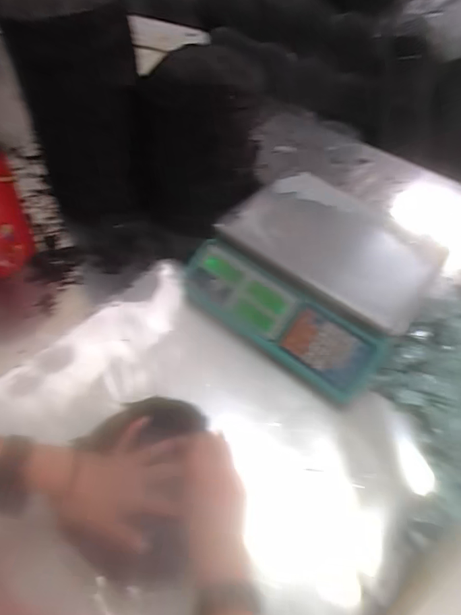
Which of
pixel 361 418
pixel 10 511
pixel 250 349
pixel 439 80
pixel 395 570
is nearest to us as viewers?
pixel 10 511

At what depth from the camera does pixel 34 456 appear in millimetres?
434

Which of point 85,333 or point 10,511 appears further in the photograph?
point 85,333

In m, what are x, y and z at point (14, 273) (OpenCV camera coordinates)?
(-0.356, -0.056, 0.691)

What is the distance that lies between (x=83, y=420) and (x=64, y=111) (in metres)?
0.479

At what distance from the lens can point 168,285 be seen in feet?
2.227

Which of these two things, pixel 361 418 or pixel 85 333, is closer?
pixel 361 418

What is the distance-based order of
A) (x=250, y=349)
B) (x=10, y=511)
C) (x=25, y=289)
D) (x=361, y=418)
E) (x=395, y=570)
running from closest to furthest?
(x=10, y=511), (x=395, y=570), (x=361, y=418), (x=250, y=349), (x=25, y=289)

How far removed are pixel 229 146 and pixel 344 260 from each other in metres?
0.268

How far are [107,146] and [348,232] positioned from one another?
1.399 feet

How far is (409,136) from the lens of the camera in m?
1.448

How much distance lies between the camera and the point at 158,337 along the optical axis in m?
0.656

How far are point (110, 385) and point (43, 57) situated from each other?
1.566 ft

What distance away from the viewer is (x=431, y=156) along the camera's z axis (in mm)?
1413

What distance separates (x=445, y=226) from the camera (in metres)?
0.885

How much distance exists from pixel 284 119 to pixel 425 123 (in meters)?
0.688

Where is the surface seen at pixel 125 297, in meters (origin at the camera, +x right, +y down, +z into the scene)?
(-0.174, -0.017, 0.688)

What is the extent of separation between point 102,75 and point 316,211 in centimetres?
39.2

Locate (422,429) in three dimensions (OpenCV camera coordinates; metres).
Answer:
(0.259, 0.164, 0.557)

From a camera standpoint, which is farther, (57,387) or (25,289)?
(25,289)

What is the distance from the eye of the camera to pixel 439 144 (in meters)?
1.384

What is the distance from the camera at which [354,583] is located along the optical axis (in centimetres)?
47.4

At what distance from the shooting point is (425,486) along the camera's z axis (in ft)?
1.695
